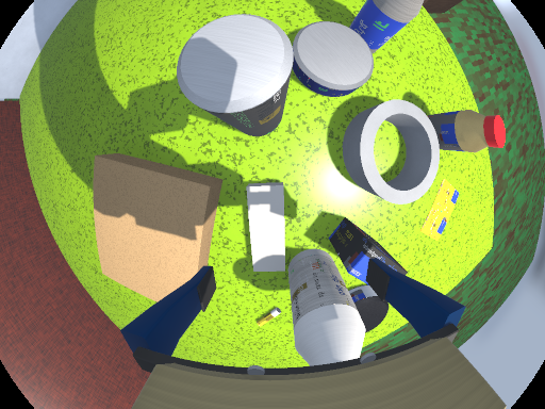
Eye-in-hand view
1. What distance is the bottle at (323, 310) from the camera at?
134 mm.
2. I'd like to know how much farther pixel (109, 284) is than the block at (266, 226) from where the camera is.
62 mm.
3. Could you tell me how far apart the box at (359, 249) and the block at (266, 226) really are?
96 mm.
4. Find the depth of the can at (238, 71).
65 mm.
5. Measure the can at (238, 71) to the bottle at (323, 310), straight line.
161 mm.
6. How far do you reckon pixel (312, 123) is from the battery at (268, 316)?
262 mm.
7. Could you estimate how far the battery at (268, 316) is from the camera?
253 mm.
